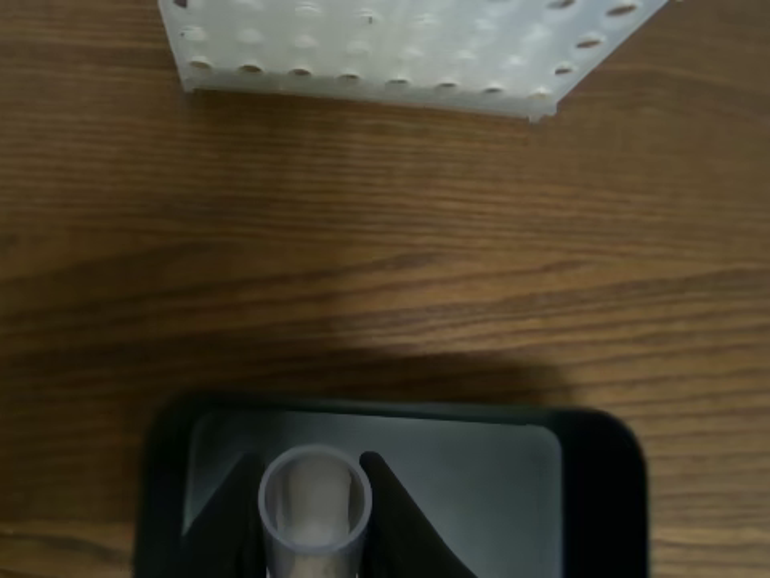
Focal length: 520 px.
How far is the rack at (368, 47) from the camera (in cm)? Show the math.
Real span ≈ 18.2 cm
Edges: (175, 61), (602, 61)
Span in the image = 602 - 175 = 427 px
Distance from the camera = focal length * real span / span in the image = 520 * 18.2 / 427 = 22.2 cm
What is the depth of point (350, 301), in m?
0.238
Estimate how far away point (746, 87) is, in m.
0.281
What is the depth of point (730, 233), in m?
0.265
